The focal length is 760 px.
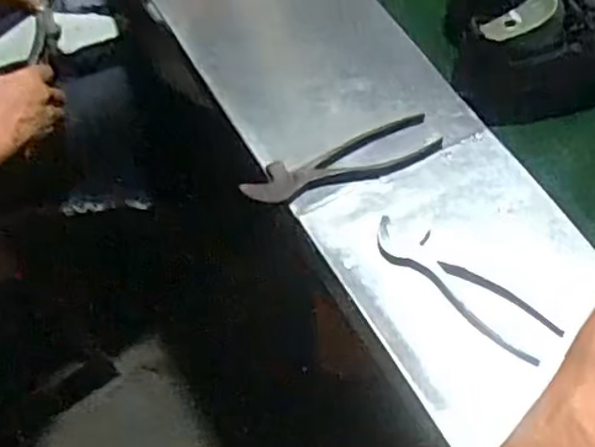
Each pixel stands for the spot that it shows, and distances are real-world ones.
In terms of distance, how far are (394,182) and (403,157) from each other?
0.113ft

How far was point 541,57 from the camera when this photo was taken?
30.91 inches

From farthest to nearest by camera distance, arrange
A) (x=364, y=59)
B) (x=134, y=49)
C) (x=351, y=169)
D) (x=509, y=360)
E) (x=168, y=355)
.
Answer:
(x=168, y=355)
(x=134, y=49)
(x=364, y=59)
(x=351, y=169)
(x=509, y=360)

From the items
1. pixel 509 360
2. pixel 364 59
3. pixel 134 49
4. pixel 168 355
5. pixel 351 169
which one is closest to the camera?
pixel 509 360

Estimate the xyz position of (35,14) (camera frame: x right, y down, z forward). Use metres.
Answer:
(-0.315, -0.254, 1.037)

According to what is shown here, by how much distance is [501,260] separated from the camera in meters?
0.679

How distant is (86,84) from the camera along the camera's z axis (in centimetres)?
112.0

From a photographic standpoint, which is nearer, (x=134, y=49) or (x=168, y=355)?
(x=134, y=49)

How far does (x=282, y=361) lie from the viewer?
4.604 ft

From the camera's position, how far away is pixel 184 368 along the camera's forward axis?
1398 millimetres

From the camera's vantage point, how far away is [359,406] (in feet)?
4.619

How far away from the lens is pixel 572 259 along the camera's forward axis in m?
0.661

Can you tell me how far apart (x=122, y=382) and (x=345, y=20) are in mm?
798

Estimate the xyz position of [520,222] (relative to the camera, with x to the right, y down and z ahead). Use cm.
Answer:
(21.1, -0.2, 69.9)

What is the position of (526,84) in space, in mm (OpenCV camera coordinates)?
(243, -148, 794)

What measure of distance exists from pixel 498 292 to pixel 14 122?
1.917 ft

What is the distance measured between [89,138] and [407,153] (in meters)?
0.550

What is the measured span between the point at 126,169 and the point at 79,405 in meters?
0.455

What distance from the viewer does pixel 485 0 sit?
0.840 metres

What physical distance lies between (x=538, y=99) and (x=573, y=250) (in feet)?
0.686

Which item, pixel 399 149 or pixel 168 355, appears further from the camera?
pixel 168 355

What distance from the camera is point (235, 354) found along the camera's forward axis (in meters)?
1.395

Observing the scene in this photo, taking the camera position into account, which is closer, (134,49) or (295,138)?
(295,138)
